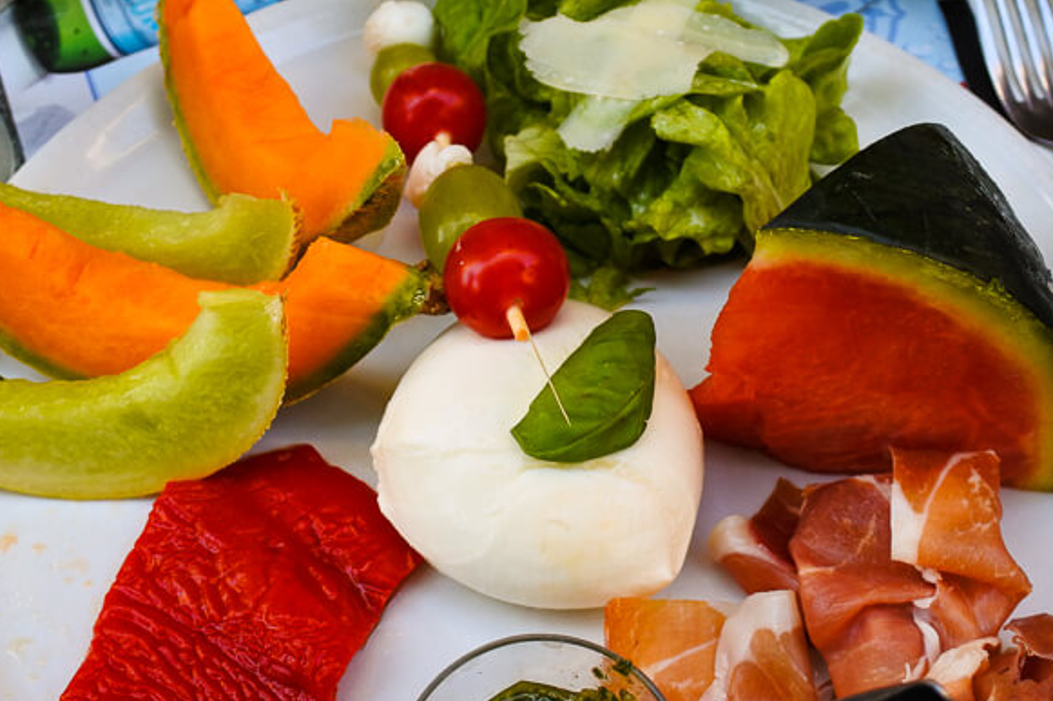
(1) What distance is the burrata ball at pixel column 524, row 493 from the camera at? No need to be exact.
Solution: approximately 18 in
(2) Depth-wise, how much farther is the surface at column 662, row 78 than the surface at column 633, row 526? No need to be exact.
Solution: approximately 3 in
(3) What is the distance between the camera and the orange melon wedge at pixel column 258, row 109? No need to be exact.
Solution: approximately 22 in
